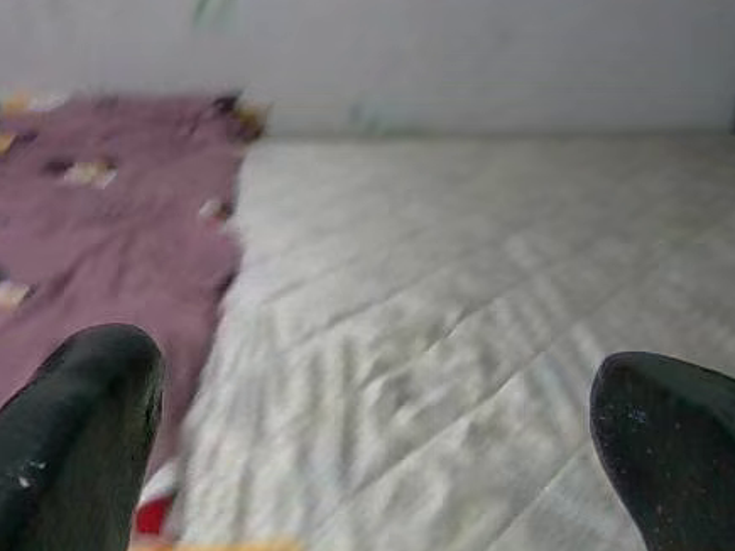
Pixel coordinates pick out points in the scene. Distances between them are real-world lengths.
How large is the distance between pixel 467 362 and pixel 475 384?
0.037 m

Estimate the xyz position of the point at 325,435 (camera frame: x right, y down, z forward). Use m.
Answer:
(-0.034, 0.127, 0.536)

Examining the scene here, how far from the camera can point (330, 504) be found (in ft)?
1.524

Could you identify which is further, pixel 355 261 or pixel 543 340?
pixel 355 261

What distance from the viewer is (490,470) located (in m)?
0.499

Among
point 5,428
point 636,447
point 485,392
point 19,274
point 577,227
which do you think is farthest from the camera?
point 577,227

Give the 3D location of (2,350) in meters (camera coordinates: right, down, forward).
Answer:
(-0.331, 0.068, 0.604)

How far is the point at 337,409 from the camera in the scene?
0.568 meters

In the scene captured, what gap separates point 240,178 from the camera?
46.37 inches

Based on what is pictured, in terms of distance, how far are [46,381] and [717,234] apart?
40.83 inches

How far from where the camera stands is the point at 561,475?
0.496m

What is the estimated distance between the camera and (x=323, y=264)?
84.6 cm

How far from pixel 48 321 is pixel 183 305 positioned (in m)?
0.131

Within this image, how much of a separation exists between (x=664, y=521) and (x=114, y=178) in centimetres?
110.4

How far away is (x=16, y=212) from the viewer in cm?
93.4

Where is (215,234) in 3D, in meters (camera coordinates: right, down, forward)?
(-0.197, -0.053, 0.886)

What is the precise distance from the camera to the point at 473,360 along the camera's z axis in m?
0.645

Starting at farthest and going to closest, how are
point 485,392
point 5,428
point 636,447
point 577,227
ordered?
point 577,227 > point 485,392 > point 636,447 > point 5,428

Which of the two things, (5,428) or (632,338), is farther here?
(632,338)

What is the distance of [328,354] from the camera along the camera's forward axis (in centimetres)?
65.1

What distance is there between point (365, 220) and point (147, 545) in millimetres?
645

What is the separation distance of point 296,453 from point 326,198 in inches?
24.64

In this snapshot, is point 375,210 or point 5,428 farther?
point 375,210
